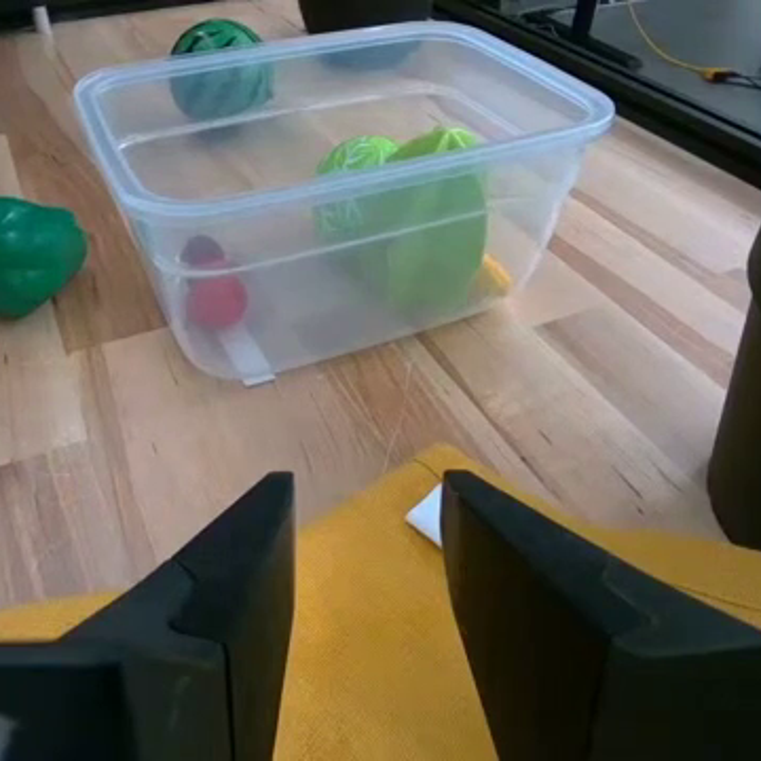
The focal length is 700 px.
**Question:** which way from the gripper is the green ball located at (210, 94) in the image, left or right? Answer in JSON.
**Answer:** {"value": "left"}

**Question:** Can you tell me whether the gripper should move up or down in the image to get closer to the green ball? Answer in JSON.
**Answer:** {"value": "up"}

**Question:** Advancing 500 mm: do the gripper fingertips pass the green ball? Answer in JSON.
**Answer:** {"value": true}

